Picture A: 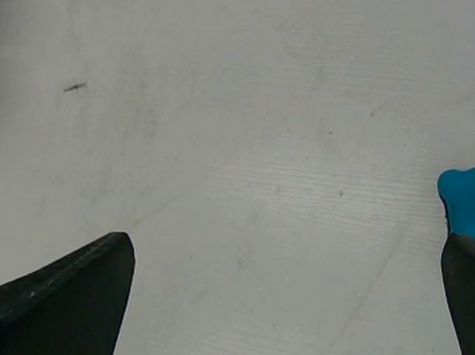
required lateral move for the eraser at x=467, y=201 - right
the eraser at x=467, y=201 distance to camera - 36 cm
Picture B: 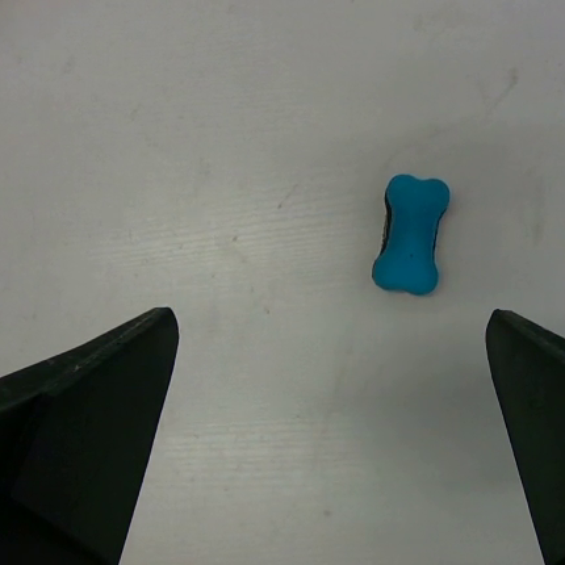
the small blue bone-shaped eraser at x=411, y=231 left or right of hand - right
